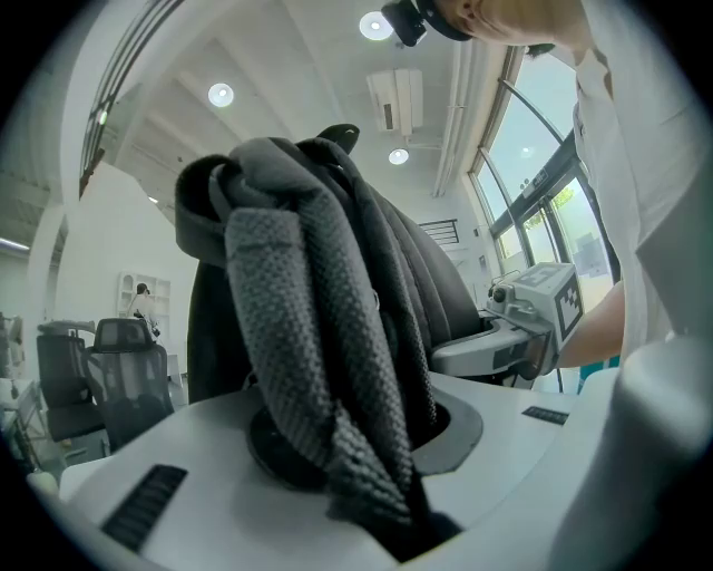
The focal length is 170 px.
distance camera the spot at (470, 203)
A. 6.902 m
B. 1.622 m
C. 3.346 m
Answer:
C
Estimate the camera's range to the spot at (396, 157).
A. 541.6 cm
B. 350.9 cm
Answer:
B
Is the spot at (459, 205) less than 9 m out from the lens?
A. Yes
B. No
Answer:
A
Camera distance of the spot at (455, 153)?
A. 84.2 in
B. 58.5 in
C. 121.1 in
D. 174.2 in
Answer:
C
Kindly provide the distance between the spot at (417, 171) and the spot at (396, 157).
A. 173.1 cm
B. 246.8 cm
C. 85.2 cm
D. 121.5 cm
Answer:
C
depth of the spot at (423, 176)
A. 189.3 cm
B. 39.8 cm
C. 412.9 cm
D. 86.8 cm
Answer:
C
